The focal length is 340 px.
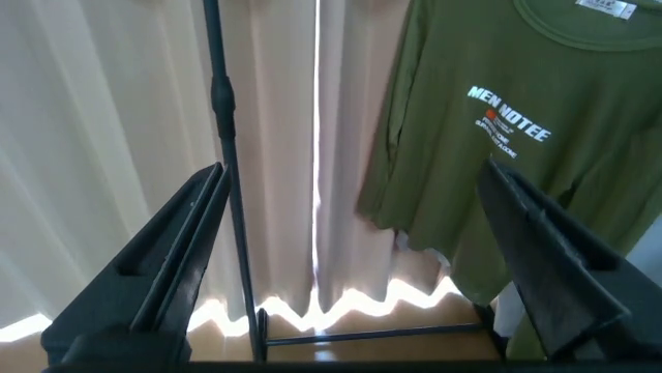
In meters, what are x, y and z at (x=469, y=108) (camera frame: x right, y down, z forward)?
(0.250, -0.138, 0.588)

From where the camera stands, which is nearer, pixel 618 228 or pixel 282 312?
pixel 618 228

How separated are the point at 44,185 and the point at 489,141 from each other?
880 mm

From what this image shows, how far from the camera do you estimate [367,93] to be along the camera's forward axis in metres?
0.628

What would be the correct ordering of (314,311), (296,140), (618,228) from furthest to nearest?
(314,311)
(296,140)
(618,228)

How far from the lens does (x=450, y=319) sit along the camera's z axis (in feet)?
3.626

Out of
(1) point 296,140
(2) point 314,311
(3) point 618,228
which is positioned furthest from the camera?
(2) point 314,311

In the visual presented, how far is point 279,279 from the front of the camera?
917 millimetres

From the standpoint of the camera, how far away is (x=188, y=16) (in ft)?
1.721

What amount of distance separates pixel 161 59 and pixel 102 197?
1.176ft

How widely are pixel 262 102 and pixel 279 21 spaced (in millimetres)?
142

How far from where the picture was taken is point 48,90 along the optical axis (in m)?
0.577

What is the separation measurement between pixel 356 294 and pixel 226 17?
0.795m

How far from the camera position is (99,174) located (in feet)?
2.259

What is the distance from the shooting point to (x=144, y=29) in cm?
52.5

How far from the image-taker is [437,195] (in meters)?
0.713

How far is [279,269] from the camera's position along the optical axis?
0.898m

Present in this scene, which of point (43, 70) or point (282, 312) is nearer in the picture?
point (43, 70)

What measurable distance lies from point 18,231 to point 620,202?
45.12 inches

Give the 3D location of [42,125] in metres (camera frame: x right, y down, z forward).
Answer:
(-0.518, -0.112, 0.617)

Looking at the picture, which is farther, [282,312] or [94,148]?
[282,312]

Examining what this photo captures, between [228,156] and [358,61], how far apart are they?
27.8 cm

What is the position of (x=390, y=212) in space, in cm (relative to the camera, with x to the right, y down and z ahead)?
(14.3, 5.7, 75.0)
